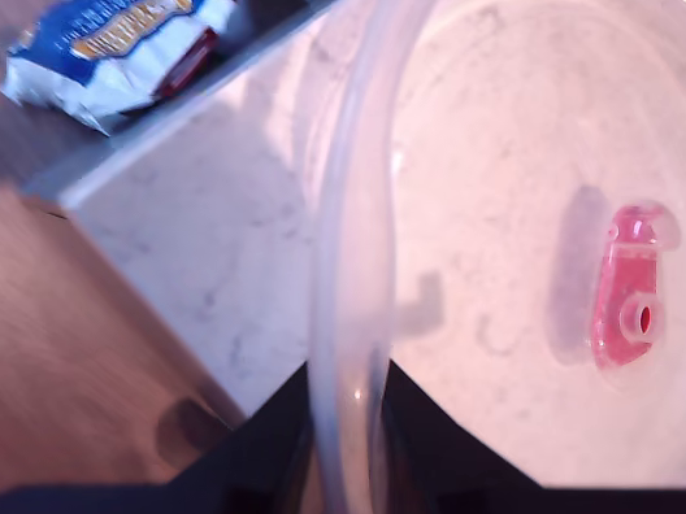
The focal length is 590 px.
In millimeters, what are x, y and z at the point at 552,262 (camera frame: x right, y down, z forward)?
(73, 2, 208)

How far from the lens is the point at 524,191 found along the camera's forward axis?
0.197 meters

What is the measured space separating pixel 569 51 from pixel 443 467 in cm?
16.8

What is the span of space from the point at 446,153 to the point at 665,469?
7.19 inches

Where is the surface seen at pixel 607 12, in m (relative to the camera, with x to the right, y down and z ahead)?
(0.094, -0.088, 0.211)

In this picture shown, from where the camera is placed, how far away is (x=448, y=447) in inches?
3.51

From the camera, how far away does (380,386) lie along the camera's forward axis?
11.1 cm

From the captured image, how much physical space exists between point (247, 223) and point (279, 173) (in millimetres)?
16

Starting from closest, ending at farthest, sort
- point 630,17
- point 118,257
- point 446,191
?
point 118,257 → point 446,191 → point 630,17

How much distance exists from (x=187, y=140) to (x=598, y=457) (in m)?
0.196

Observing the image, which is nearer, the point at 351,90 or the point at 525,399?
the point at 351,90

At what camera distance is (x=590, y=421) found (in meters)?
0.228

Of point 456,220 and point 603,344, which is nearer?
point 456,220

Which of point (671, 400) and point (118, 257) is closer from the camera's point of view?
point (118, 257)

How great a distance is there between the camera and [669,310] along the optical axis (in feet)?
0.813

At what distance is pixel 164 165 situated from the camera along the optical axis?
13.6 cm

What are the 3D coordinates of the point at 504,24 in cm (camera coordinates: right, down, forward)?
(5.1, -7.4, 18.7)

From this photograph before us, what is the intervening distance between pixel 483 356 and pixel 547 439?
0.048 m

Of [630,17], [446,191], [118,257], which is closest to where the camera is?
[118,257]

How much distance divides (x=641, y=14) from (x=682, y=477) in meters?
0.198

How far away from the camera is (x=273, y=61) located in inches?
5.79

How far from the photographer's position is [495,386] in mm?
199

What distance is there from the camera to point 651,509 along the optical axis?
0.182 ft
